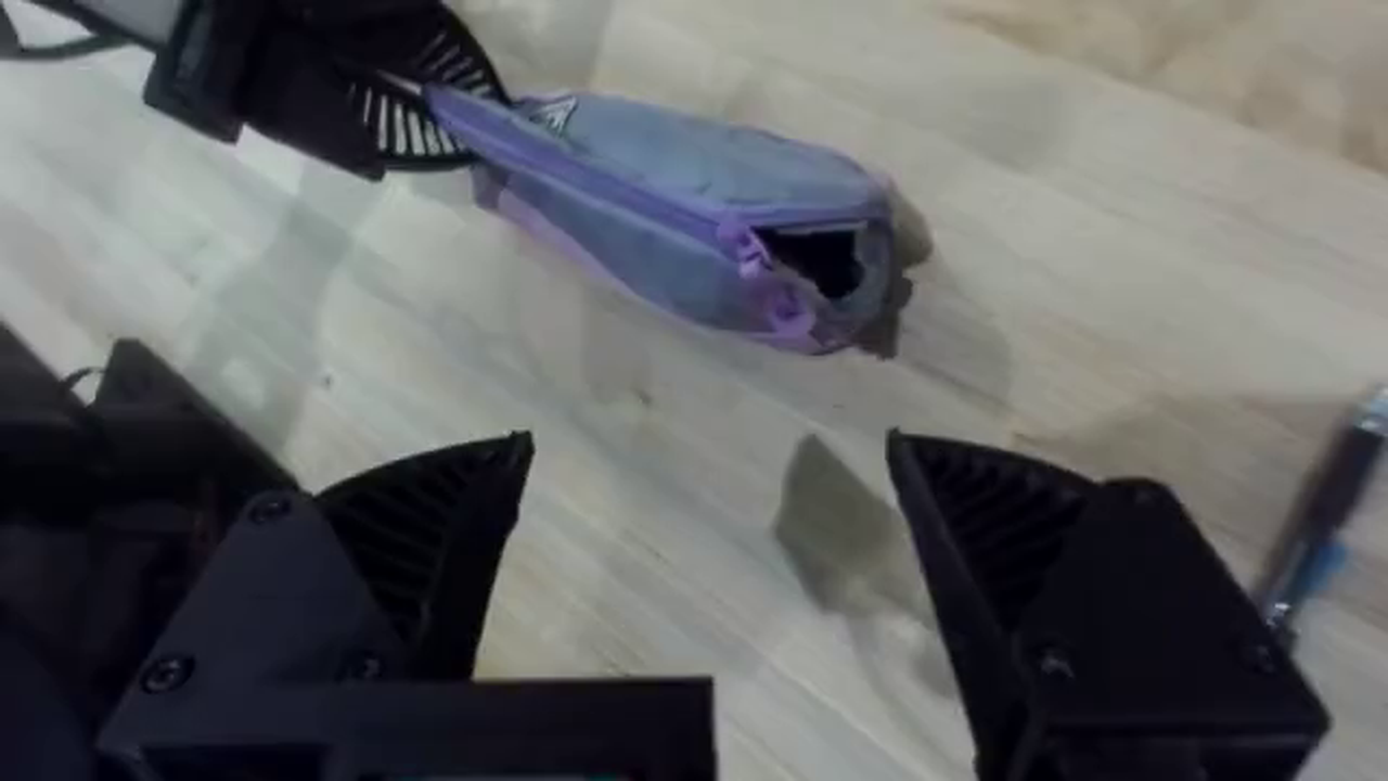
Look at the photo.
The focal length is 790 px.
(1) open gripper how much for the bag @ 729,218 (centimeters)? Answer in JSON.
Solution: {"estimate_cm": 7.4}
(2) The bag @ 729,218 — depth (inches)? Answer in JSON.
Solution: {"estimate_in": 10.9}
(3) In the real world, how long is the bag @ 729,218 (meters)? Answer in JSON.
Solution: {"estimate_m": 0.175}
